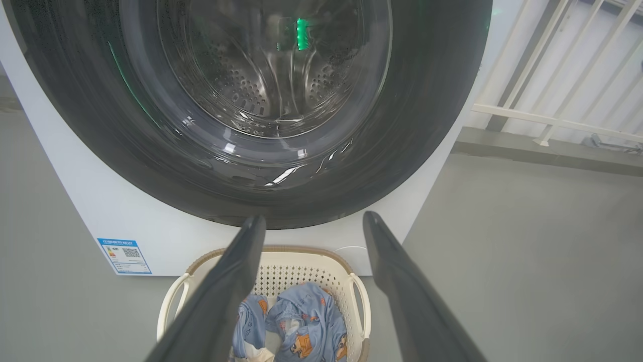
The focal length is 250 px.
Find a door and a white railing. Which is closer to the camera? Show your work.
Door: at (432, 130), depth ≈ 30.0 cm
White railing: at (553, 121), depth ≈ 111.7 cm
Comparison: 30.0 < 111.7
Closer: door
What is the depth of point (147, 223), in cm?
40.0
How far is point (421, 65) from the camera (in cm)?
26.7
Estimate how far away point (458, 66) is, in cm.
25.9
